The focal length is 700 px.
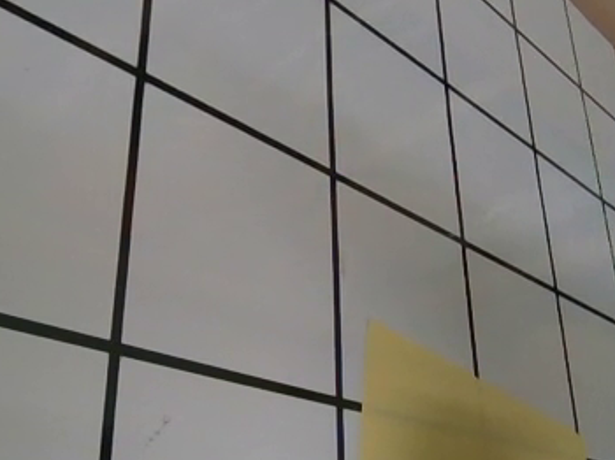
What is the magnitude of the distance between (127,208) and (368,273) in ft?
0.398

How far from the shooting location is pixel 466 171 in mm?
403

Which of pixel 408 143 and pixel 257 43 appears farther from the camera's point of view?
pixel 408 143

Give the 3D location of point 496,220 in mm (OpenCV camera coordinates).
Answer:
(105, -5, 410)

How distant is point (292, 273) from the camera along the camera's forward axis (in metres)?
0.269

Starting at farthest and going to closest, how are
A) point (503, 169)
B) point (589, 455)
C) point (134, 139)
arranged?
point (503, 169)
point (589, 455)
point (134, 139)

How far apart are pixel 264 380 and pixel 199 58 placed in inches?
4.90

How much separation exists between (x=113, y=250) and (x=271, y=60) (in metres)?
0.129

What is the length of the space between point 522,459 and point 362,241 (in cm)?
14.2

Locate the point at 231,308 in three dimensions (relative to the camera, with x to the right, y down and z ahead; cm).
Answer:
(-2.7, 2.7, 24.0)

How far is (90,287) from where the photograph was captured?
20.1 centimetres

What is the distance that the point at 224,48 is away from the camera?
0.927ft

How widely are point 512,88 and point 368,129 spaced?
0.605ft

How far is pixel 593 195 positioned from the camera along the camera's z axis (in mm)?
538

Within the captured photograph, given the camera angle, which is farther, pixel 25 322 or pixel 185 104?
pixel 185 104

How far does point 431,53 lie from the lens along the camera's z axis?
0.416m

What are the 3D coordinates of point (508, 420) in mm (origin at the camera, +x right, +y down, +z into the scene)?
(99, 94, 350)

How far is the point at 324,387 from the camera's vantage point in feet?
0.856

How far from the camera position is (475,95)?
44.2 centimetres

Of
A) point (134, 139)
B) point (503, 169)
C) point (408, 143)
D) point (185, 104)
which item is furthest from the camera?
point (503, 169)

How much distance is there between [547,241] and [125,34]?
1.006 feet

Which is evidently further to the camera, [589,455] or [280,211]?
[589,455]

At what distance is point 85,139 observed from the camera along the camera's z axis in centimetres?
21.7
